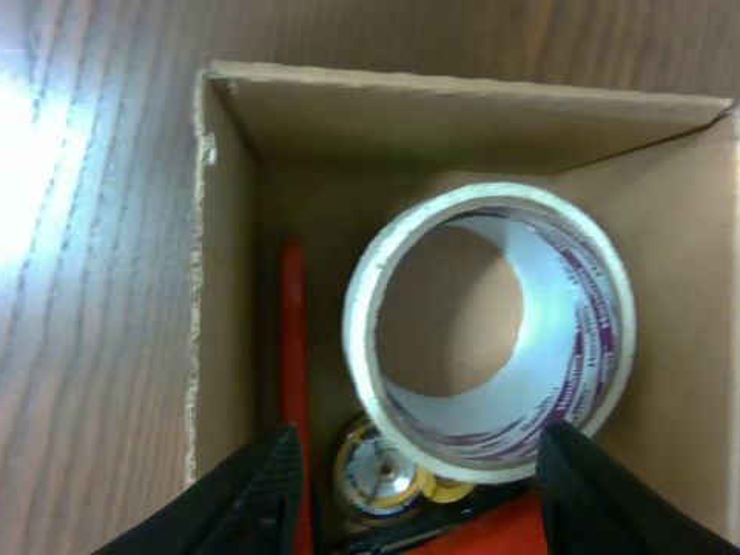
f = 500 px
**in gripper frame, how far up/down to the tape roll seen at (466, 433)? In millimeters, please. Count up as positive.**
-57

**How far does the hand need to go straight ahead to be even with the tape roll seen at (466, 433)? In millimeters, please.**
71

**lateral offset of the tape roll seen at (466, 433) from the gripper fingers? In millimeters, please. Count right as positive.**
17

